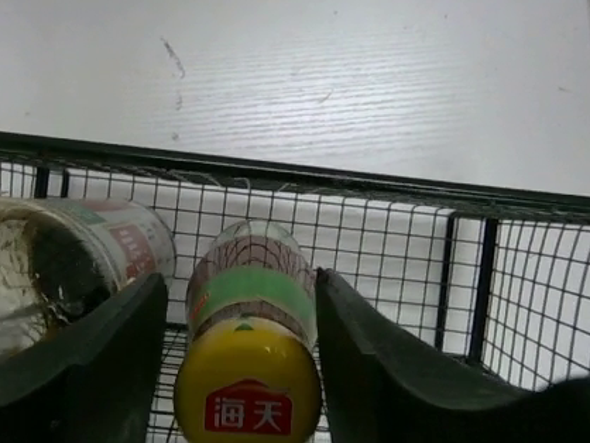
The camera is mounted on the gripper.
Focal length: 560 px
teleop check: sideways distance from claw to the green-red labelled bottle seen at x=246, y=340? [meters] Format: JSON Use signs: + is left.
Answer: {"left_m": -0.002}
Is the tall dark bottle seen at x=17, y=277 less than 0.03 m from where the fingers end? Format: JSON
Answer: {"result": false}
